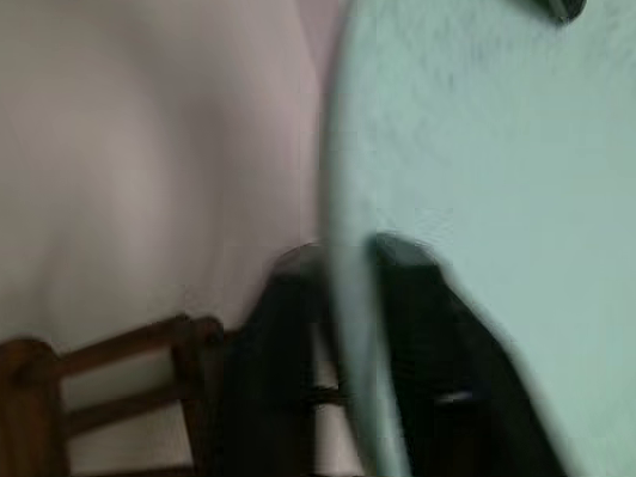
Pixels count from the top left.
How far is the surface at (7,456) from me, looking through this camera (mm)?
148 mm

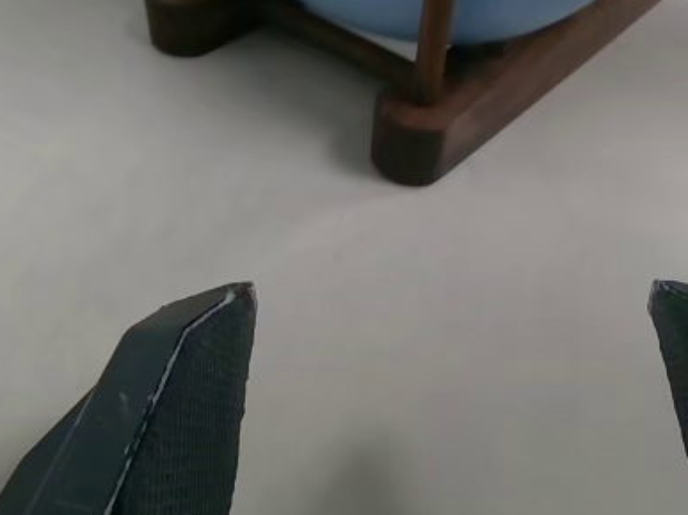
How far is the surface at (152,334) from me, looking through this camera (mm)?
79 mm

